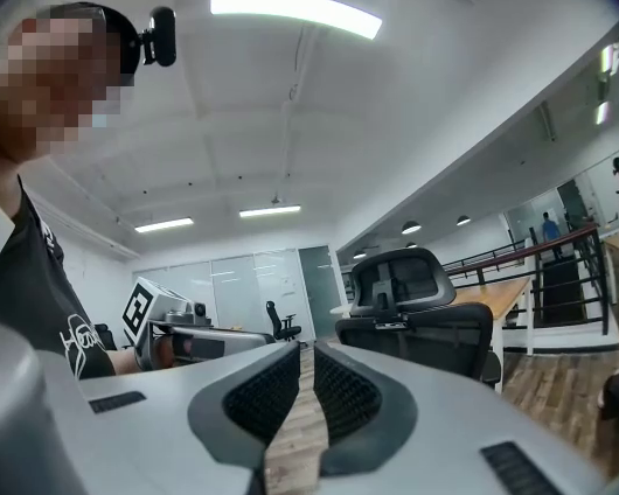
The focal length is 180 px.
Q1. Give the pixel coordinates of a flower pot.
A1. I can't see the flower pot here.

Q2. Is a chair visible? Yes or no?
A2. yes

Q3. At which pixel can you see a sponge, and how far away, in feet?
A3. I don't see any sponge in this image.

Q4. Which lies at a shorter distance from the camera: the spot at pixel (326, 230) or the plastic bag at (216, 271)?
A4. I can't answer that: there isn't a plastic bag in the photo.

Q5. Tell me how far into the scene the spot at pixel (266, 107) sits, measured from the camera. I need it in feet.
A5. approximately 7.0 feet

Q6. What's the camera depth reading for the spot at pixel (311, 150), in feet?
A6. approximately 10.2 feet

